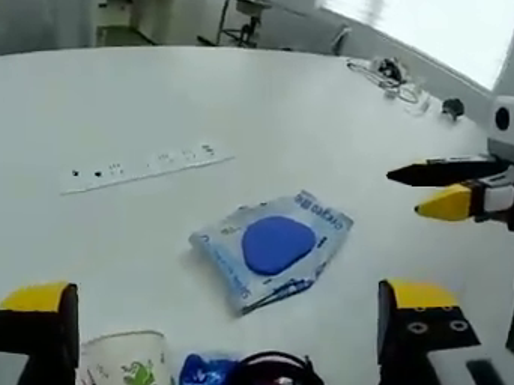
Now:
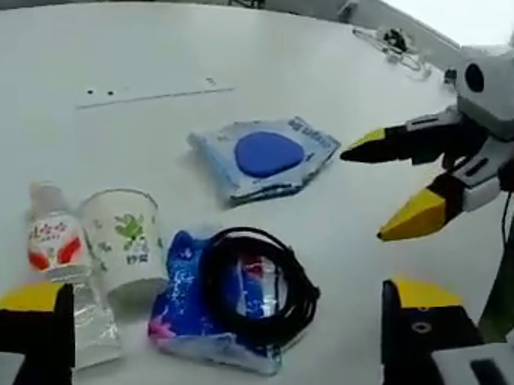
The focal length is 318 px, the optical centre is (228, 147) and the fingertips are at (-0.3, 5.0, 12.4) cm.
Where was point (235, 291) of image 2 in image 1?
out of view
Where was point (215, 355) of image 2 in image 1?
out of view
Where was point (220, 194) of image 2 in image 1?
[229, 302]
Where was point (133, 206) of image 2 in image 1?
[139, 351]
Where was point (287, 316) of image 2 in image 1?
out of view
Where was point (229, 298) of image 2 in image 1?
out of view
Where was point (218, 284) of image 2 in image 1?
out of view
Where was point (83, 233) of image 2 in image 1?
[89, 378]
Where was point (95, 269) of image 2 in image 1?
out of view
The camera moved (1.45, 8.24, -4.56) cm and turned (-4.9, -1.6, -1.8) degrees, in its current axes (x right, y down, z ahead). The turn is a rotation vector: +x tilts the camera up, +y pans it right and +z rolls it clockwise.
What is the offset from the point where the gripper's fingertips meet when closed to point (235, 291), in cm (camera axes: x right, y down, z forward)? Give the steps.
Match in image 1: out of view, so can't triangulate
Estimated depth ~ 25.6 cm
Right of the camera ~ 0.6 cm
Down from the camera ~ 12.6 cm
Offset = (right, down, depth) - fingertips = (0.6, 12.6, 25.6) - (-0.3, 5.0, 12.4) = (0.9, 7.6, 13.2) cm
Between the fingers? no
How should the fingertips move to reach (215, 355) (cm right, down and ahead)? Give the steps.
Match in image 1: out of view, so can't triangulate
Estimated depth ~ 20.6 cm
Right of the camera ~ -1.0 cm
Down from the camera ~ 16.0 cm
Offset = (right, down, depth) - fingertips = (-1.0, 16.0, 20.6) - (-0.3, 5.0, 12.4) = (-0.7, 11.0, 8.2) cm
Between the fingers? no
